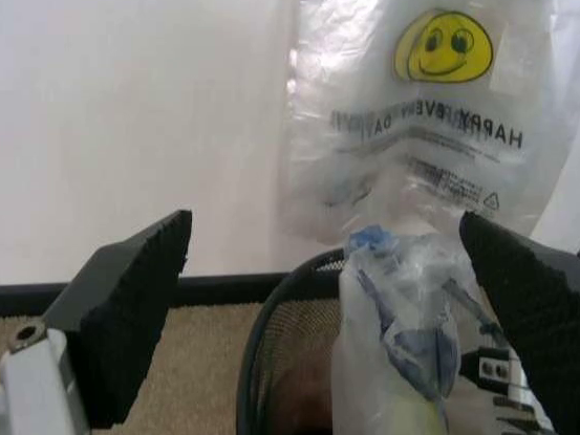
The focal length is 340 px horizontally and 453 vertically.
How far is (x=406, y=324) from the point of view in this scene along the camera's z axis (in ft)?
0.777

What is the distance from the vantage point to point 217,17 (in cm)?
34.3

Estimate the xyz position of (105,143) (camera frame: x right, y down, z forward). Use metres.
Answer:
(-0.213, -0.064, 0.392)

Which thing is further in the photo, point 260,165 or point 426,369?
point 260,165

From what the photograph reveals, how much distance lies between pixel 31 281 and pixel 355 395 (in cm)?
48.0

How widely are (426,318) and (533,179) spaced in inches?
9.47

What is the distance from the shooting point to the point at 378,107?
0.363 m

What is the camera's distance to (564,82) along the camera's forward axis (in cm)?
33.6

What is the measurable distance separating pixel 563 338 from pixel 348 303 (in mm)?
187

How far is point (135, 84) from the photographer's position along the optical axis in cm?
36.4

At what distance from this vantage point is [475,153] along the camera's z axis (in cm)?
40.1

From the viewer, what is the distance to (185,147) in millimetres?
411

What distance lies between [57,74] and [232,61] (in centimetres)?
17.8

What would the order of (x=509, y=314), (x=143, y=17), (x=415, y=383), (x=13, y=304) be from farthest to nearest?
(x=13, y=304) > (x=143, y=17) > (x=415, y=383) > (x=509, y=314)

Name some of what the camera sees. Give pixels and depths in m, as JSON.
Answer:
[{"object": "bag", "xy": [399, 356], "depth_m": 0.220}]

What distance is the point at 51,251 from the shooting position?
1.498ft

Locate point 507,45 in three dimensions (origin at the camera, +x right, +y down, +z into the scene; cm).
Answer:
(22.6, -13.5, 34.7)

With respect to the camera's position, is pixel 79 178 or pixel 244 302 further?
pixel 244 302
